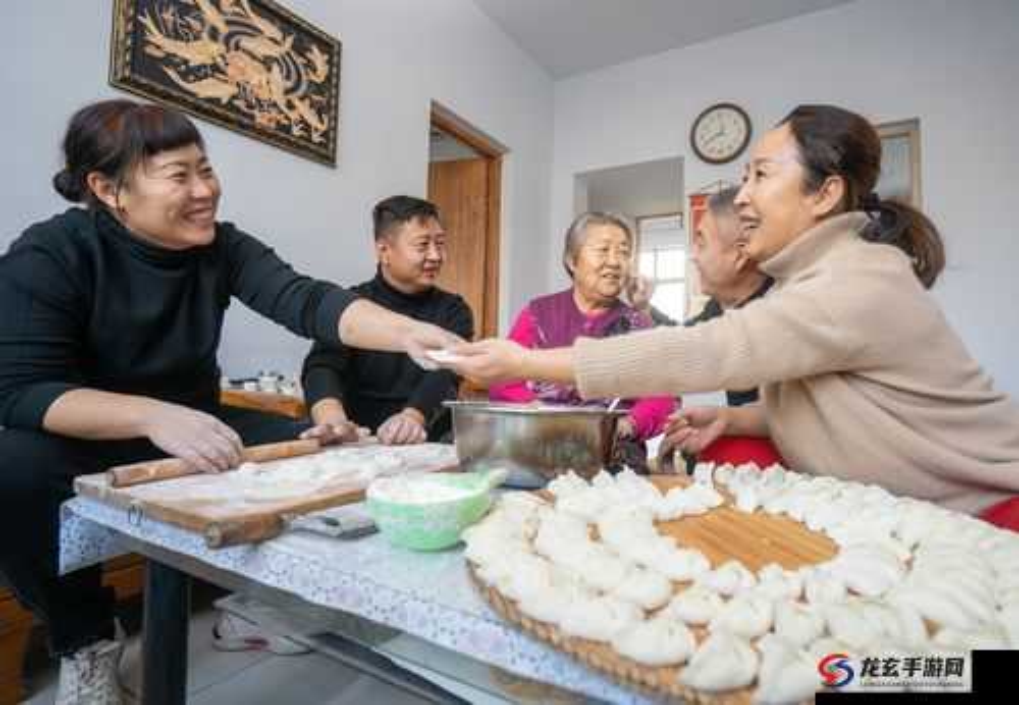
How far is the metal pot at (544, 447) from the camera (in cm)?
75.6
